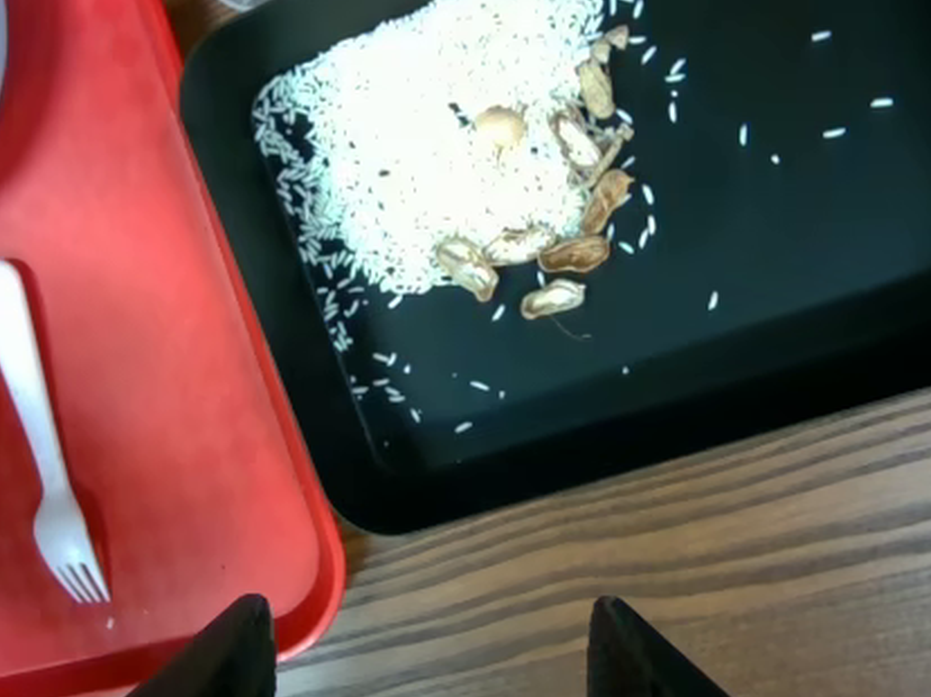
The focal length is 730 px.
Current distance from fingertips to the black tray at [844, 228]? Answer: 23.2 cm
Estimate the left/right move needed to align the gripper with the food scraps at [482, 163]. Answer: right 1.8 cm
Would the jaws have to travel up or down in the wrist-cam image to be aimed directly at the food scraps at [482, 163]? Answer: up
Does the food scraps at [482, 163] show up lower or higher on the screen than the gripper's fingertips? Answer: higher
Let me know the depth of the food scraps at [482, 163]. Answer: 26.8 cm
